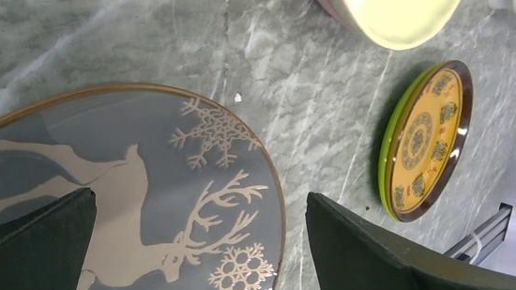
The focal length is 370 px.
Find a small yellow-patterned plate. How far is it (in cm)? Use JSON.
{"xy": [429, 136], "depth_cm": 35.5}
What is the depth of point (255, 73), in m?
0.215
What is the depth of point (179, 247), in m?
0.203
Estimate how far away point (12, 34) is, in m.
0.138
